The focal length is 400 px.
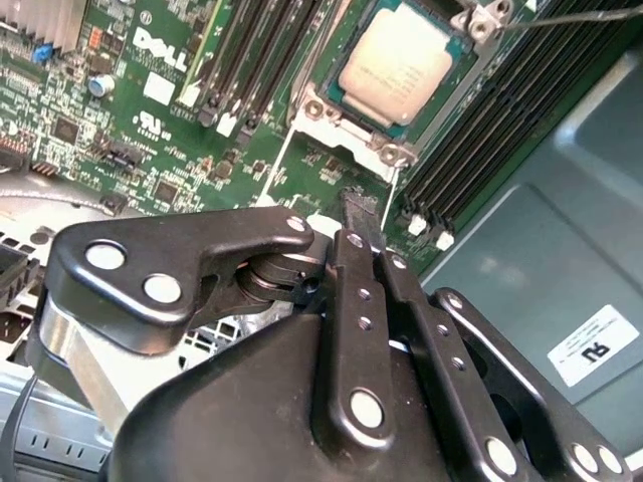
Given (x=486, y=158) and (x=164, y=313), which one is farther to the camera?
(x=486, y=158)

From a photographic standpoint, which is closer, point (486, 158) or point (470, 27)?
point (470, 27)

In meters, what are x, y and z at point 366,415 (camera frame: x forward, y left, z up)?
(0.061, -0.007, -0.027)

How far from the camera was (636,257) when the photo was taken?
14.3 centimetres

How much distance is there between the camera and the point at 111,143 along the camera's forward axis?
8.24 inches

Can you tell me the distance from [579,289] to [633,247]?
0.024 m

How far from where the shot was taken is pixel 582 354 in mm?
144

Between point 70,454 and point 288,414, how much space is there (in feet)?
0.779

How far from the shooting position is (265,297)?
11.1 centimetres

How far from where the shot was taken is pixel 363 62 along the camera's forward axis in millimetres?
183

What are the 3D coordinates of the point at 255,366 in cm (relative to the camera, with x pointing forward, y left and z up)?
(6.8, 1.1, -2.2)

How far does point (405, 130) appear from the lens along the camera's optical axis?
0.672 feet

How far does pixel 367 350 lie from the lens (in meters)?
0.076

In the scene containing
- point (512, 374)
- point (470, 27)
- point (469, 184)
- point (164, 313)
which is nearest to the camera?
point (164, 313)

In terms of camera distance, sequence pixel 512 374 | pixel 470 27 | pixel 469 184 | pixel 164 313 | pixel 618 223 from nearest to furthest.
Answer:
pixel 164 313 < pixel 512 374 < pixel 618 223 < pixel 470 27 < pixel 469 184

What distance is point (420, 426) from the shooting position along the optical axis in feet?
0.241

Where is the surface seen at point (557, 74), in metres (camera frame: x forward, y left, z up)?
(0.194, -0.117, 0.081)

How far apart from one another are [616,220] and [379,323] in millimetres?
129

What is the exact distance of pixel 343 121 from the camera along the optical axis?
7.95 inches

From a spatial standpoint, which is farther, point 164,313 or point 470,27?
point 470,27

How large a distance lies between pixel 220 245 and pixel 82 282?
0.031 m

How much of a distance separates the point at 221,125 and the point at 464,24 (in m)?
0.122

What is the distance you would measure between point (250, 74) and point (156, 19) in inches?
1.91
